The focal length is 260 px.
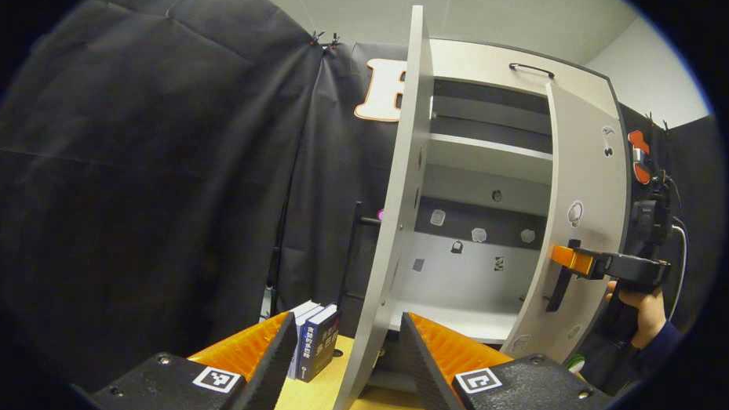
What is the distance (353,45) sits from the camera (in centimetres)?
85.7

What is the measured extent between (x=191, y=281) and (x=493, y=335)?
27.76 inches

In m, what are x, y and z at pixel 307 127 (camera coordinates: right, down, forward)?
(-0.186, -0.292, 0.776)

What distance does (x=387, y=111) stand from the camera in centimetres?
78.3

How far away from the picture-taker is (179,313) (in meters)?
0.436

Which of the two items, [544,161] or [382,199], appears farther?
[382,199]

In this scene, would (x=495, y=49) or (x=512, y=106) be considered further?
(x=512, y=106)

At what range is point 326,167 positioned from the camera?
2.635 feet

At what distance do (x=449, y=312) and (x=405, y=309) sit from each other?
0.118 meters

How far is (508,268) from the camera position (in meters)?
0.636

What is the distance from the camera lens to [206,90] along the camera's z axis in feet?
1.369

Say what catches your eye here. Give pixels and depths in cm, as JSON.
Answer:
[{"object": "cabinet", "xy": [477, 179], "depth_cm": 69.6}]

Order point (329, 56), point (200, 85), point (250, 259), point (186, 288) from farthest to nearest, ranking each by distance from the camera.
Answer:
point (329, 56), point (250, 259), point (186, 288), point (200, 85)

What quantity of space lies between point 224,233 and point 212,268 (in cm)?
11.2

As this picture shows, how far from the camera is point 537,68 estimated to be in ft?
1.220

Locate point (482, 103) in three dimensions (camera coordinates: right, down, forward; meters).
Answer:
(0.315, -0.302, 0.563)

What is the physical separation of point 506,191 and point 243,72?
0.821 m

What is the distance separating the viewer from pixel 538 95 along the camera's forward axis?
16.11 inches
